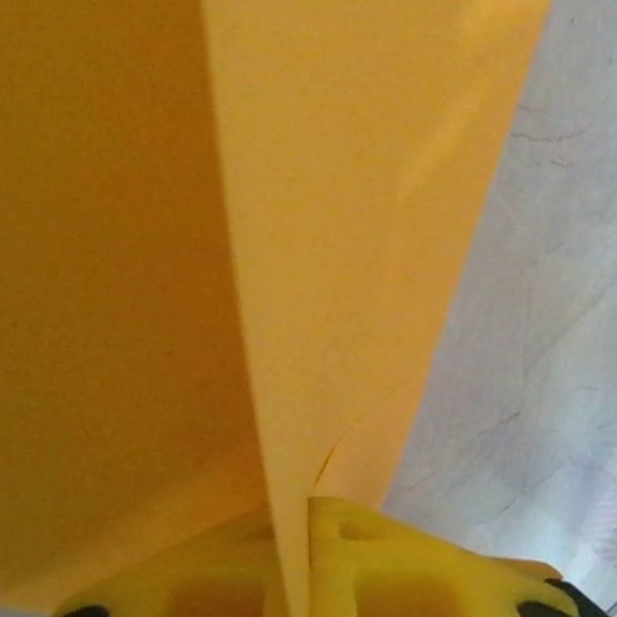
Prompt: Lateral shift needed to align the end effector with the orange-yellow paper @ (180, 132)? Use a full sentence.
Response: Lining my fingers up with the orange-yellow paper @ (180, 132) takes a sideways move of 14 mm to the left.

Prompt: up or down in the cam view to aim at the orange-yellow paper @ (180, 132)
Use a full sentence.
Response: For the jaws to point directly at the orange-yellow paper @ (180, 132), the camera frame direction is up.

